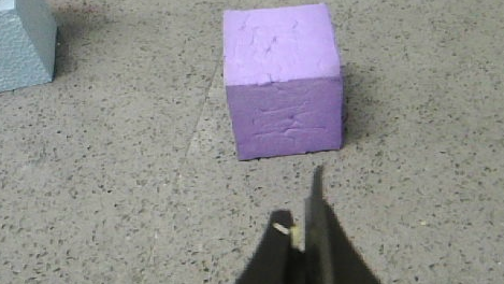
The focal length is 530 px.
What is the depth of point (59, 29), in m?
0.388
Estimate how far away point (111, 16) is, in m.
0.395
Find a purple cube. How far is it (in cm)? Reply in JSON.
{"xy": [283, 75], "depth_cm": 25.7}
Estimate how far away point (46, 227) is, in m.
0.275
